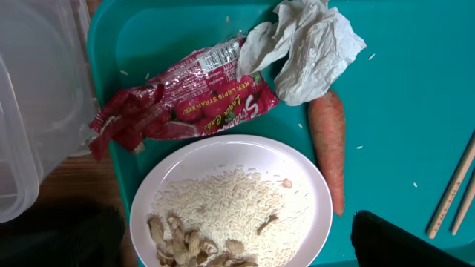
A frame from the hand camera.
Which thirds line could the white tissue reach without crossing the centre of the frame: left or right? right
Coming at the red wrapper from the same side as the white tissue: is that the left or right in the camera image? right
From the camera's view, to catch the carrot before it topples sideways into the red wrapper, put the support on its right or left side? left
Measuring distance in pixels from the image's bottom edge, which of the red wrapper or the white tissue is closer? the red wrapper
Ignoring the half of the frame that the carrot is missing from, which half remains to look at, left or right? right
